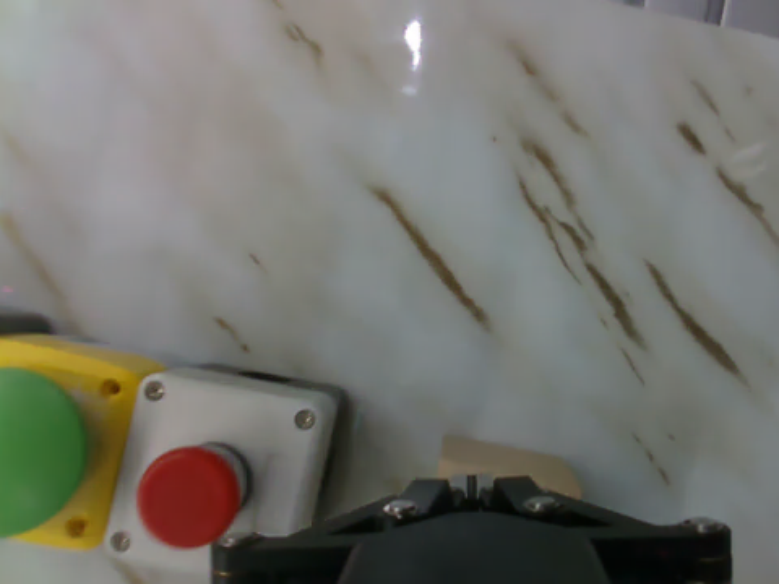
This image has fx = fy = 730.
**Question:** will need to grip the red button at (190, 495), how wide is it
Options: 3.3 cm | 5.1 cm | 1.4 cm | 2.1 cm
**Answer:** 3.3 cm

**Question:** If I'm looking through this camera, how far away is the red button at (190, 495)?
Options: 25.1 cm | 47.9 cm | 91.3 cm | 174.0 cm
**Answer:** 25.1 cm

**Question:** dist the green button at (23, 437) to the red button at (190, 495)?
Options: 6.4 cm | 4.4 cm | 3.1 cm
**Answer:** 6.4 cm

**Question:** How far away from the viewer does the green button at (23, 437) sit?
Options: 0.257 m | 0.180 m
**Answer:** 0.257 m

